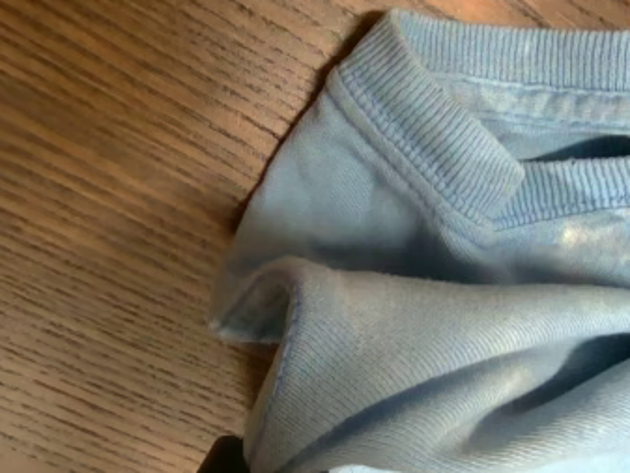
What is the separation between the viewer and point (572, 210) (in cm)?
15.7

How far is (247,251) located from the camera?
15.0cm

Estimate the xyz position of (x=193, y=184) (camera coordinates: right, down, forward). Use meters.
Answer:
(-0.029, -0.013, 0.145)

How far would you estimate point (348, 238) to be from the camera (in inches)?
6.02

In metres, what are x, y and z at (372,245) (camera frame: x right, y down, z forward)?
(0.014, 0.002, 0.154)

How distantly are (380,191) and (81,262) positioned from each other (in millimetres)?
75

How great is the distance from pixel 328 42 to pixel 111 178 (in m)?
0.060

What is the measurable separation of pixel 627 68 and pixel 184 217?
0.114 metres

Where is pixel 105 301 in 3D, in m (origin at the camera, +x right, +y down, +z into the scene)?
(-0.052, 0.016, 0.147)

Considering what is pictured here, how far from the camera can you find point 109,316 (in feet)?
0.486

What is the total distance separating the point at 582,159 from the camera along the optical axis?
0.154 m

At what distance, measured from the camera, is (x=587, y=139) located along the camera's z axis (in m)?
0.158

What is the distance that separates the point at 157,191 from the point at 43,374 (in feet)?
0.182

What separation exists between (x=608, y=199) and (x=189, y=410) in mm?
120

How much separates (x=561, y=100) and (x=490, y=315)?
0.184 ft

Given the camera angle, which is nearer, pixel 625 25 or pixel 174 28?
pixel 174 28

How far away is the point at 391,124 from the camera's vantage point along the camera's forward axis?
0.145 metres

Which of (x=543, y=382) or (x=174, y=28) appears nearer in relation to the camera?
(x=174, y=28)

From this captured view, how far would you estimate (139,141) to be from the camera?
5.52 inches

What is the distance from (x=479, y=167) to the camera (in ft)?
0.488
